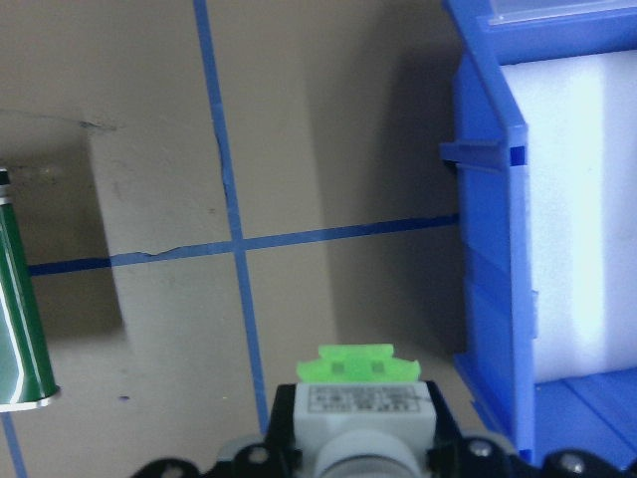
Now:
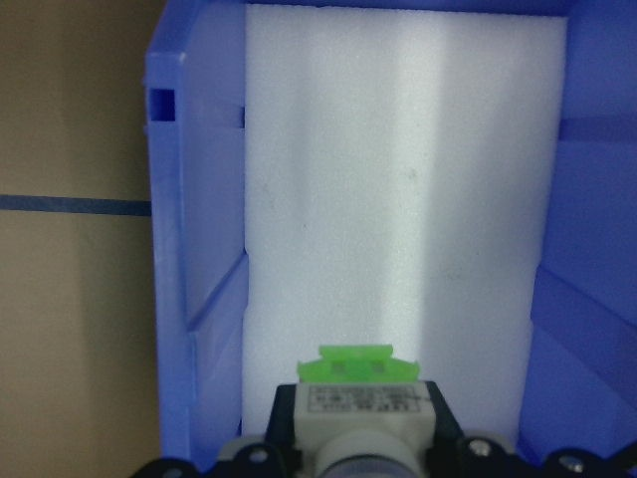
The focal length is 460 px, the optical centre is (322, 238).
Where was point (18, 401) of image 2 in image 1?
hidden
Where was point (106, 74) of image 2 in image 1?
[353, 133]
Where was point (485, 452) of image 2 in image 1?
on the gripper
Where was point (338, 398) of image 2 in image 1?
moved
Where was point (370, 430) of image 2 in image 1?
moved
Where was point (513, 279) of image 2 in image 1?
out of view
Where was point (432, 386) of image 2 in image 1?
on the gripper
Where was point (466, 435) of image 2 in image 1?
on the gripper
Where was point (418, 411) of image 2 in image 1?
on the gripper
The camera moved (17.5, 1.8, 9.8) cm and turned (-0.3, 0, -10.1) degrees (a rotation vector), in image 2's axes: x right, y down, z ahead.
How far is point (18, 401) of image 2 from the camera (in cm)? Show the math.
In image 1: hidden, so can't triangulate
Estimated depth ≈ 33.4 cm
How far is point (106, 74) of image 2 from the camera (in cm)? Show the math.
In image 1: (353, 133)
Lens distortion: small
With the camera's turn undone = (353, 133) rotated by (0.3, 0, 10.1) degrees = (371, 138)
Parallax in x = 371 - 106 = 265 px
Pixels from centre = 371 - 322 = 49 px
Depth = (focal length × move right - pixels from centre × move ahead) / parallax = (460 × 17.5 - 49 × 9.8) / 265 = (8050 - 480.2) / 265 = 7569.8 / 265 = 28.6 cm
